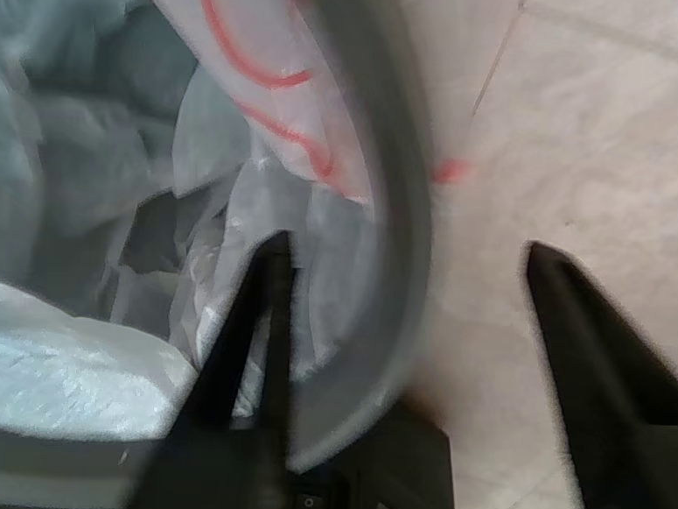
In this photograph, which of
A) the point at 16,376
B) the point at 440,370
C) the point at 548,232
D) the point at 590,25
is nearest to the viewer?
the point at 16,376

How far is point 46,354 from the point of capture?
0.184 metres

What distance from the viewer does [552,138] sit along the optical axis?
15.71 inches

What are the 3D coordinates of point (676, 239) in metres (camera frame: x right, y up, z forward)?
(0.273, 0.012, 0.442)

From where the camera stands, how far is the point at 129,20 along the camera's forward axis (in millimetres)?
250

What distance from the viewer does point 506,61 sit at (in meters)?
0.367

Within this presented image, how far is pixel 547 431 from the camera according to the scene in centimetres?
66.4

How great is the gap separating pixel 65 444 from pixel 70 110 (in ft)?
0.425

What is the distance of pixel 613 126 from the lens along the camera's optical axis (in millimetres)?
385

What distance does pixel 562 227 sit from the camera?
1.484 feet

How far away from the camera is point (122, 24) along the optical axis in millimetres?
249

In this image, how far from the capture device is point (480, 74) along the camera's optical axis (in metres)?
0.377

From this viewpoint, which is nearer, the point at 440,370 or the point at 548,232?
the point at 548,232

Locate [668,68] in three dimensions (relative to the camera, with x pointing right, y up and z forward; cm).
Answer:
(21.0, 11.8, 35.2)

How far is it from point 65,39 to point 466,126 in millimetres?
262

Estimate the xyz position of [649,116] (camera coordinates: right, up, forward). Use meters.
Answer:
(0.211, 0.093, 0.376)

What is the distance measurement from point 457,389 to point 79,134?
0.501m

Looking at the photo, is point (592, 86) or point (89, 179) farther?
point (592, 86)

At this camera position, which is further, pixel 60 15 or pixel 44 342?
pixel 60 15

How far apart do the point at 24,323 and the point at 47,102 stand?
94 mm

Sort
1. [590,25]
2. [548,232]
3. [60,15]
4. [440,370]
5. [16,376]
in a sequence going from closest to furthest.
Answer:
1. [16,376]
2. [60,15]
3. [590,25]
4. [548,232]
5. [440,370]

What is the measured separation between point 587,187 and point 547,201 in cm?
3.1

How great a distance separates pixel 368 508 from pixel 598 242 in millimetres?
280
